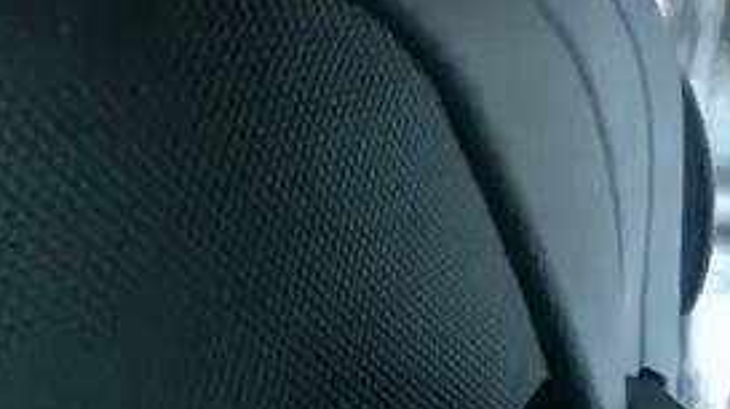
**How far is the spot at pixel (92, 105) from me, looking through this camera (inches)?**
It's about 3.6 in away.

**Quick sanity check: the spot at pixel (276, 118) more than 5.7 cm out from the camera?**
yes

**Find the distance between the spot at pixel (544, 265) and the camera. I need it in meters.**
0.082 m from the camera.

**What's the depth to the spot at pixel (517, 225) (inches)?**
I'd estimate 3.2 in.

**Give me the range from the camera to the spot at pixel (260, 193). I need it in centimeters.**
Maybe 9.8 cm.

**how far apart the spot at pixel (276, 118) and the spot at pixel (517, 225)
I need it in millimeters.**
They're about 30 mm apart.

